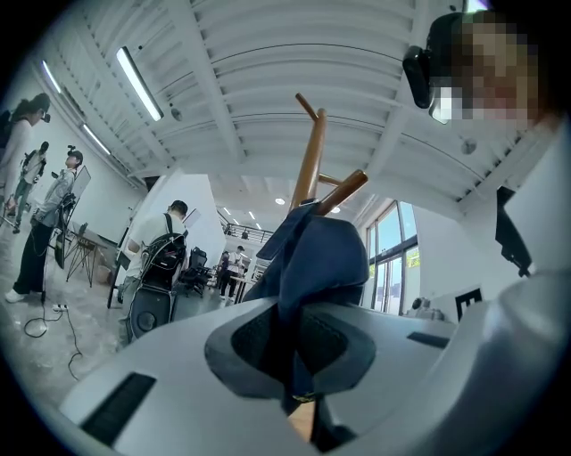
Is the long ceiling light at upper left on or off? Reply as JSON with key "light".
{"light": "on"}
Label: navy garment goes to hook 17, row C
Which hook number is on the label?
The label gives hook 17.
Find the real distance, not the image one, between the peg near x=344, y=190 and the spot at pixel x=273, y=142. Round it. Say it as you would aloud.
One hundred ninety-two centimetres
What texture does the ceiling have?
The ceiling has a ribbed texture with parallel ridges.
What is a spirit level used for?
A spirit level is used to check whether a surface is perfectly horizontal or vertical.
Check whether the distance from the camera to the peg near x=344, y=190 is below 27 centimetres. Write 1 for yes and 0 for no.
1
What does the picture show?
A fisheye view from a gripper shows dark blue fabric in front of a wooden stand with pegs, in a bright white room with several people.
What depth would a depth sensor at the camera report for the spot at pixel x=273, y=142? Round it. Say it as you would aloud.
One hundred sixty-four centimetres
